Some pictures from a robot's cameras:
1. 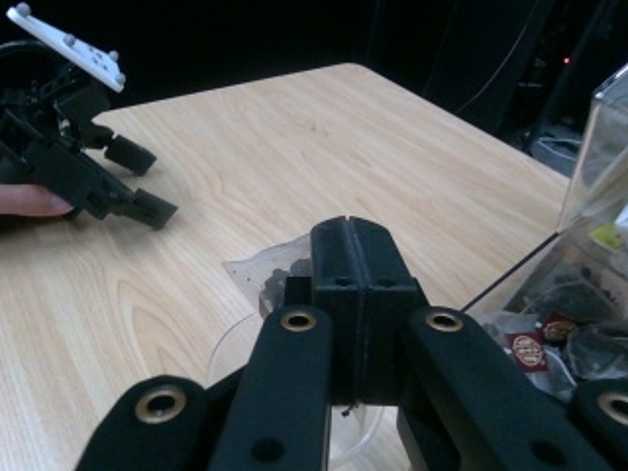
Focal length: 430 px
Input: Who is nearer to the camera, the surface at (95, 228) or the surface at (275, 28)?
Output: The surface at (95, 228).
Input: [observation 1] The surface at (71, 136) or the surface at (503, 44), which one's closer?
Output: The surface at (71, 136).
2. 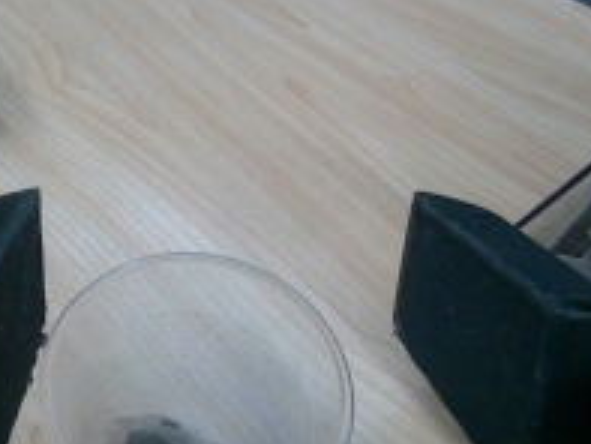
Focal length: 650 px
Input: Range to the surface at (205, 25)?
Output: 41.0 cm.
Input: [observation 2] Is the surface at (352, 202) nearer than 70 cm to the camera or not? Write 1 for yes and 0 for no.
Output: 1
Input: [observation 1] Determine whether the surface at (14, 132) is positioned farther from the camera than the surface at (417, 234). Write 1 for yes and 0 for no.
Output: 0
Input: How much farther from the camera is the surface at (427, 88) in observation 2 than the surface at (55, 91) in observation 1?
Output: 12.7 cm.
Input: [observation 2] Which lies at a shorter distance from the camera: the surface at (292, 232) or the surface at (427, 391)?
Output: The surface at (427, 391).
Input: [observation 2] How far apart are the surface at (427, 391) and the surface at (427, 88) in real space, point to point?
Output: 20.1 cm.
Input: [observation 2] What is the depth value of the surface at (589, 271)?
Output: 21.5 cm.
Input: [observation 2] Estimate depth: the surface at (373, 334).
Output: 27.7 cm.
